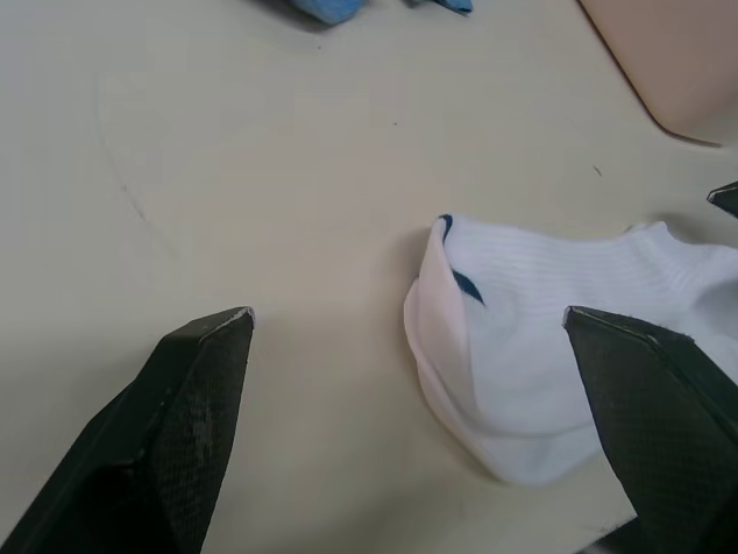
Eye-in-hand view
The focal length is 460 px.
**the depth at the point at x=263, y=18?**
Somewhere near 18.0 centimetres.

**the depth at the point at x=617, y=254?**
Somewhere near 21.3 centimetres.

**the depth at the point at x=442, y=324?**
Somewhere near 13.3 centimetres.

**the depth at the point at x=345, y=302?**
Somewhere near 13.9 centimetres.

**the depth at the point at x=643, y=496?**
Somewhere near 7.5 centimetres.

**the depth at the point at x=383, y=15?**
Somewhere near 22.2 centimetres.

